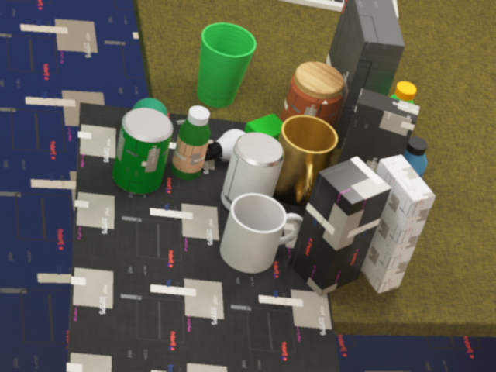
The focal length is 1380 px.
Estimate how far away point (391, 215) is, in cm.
191.3
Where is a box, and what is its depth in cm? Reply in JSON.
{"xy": [397, 224], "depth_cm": 190.6}
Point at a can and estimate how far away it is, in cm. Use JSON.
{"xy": [253, 167], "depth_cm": 197.2}
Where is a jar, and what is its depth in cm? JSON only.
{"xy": [314, 92], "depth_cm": 210.2}
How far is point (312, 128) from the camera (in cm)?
208.6
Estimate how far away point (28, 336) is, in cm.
293.9
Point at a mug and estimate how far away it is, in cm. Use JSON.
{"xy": [252, 243], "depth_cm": 192.0}
